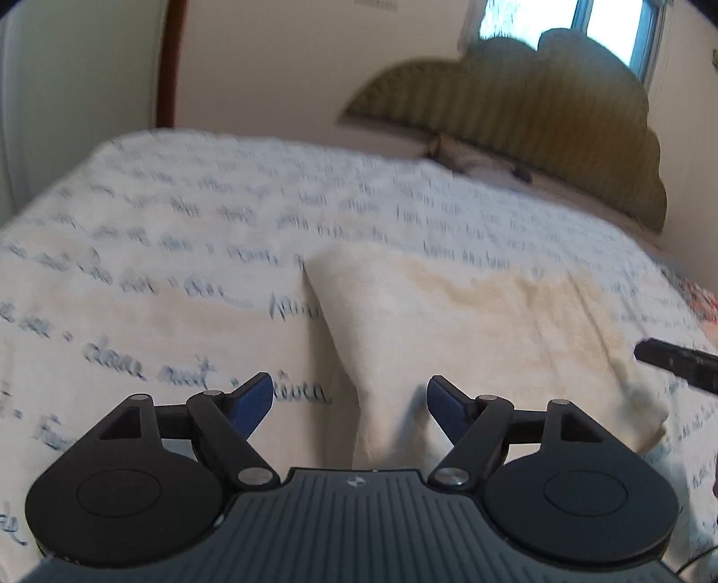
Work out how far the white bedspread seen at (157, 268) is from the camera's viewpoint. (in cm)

around 22.8 cm

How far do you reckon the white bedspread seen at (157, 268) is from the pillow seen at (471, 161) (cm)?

around 108.8 cm

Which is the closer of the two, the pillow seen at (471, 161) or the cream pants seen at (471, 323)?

the cream pants

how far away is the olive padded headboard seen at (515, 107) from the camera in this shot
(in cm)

around 115.9 cm

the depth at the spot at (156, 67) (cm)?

around 91.1 cm

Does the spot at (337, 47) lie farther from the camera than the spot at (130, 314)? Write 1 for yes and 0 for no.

1

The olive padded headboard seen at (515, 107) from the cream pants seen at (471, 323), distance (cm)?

around 140.9 cm

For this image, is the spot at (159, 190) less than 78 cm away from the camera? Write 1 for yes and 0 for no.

1

